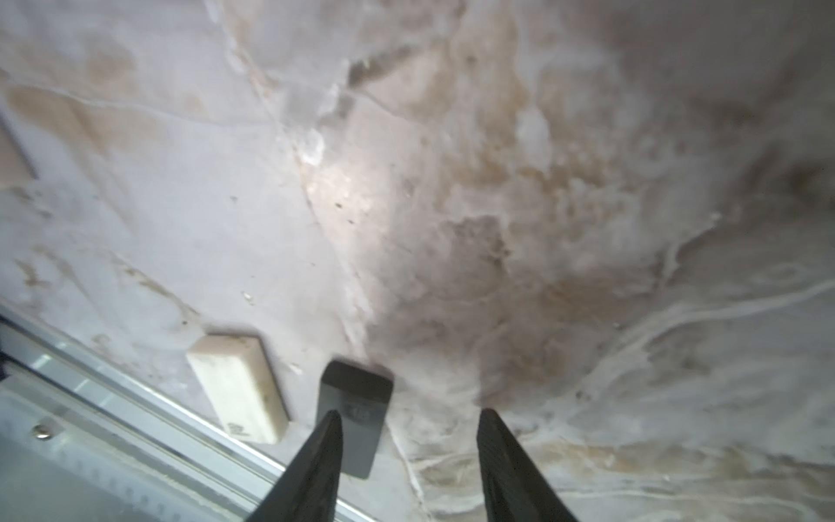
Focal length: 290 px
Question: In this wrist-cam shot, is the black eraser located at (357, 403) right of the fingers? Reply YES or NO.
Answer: NO.

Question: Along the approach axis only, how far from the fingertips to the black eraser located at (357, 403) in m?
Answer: 0.007 m.

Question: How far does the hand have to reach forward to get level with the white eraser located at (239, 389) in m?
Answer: 0.013 m.

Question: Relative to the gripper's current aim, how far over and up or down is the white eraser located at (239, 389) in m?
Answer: Left 0.063 m, up 0.000 m.

